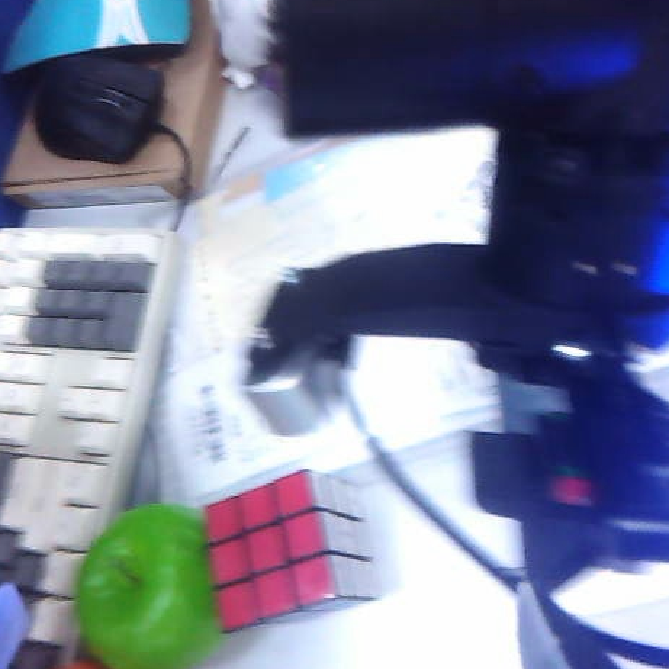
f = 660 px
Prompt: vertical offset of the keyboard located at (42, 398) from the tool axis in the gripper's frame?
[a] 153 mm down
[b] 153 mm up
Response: a

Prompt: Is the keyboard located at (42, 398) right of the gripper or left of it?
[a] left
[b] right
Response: a

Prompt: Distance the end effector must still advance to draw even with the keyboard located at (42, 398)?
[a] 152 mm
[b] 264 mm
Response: b

